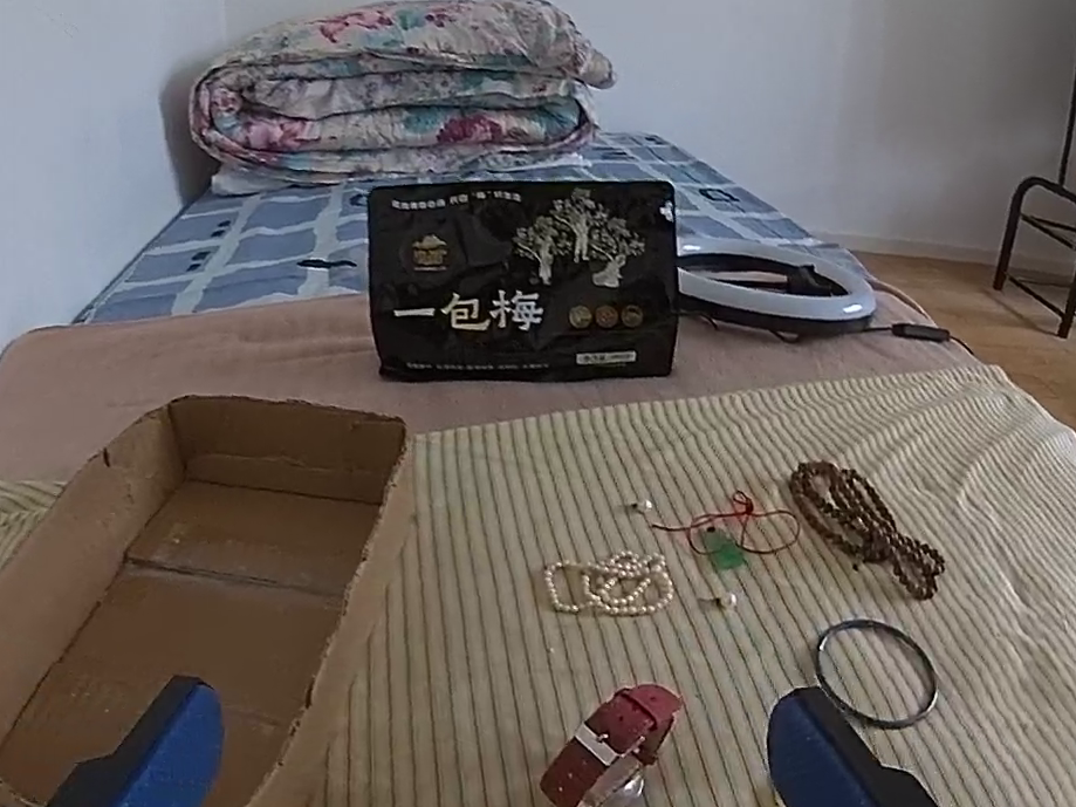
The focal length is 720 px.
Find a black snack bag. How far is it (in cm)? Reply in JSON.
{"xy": [487, 278], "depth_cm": 52.6}
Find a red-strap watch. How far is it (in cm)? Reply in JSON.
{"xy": [617, 743], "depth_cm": 24.2}
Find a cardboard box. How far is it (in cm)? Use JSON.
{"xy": [227, 541], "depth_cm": 39.1}
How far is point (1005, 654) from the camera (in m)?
0.32
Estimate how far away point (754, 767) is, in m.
0.28
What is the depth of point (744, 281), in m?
0.70
